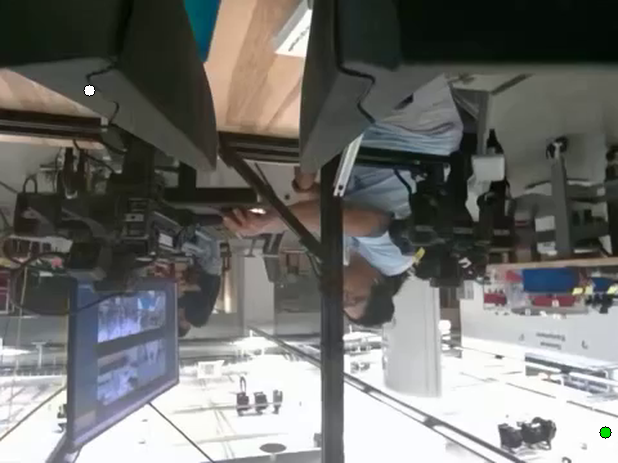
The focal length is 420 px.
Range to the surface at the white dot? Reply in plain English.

From the look of it, the surface at the white dot is 0.06 m from the camera.

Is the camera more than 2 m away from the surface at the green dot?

yes

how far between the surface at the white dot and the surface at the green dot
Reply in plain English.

A string stretched from the surface at the white dot to the surface at the green dot would measure 5.89 m.

